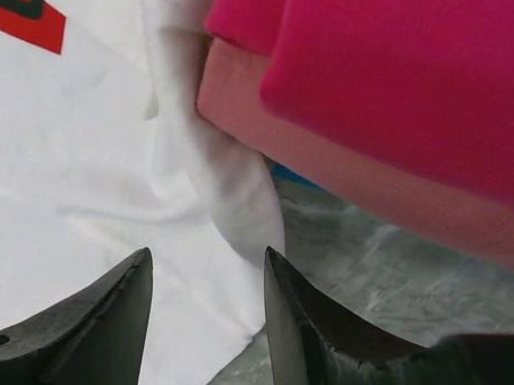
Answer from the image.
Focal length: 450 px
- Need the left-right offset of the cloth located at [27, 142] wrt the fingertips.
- left by 9.1 cm
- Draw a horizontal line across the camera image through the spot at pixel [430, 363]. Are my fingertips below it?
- no
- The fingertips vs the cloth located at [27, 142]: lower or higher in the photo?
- lower
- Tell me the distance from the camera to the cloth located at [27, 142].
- roughly 22.0 cm
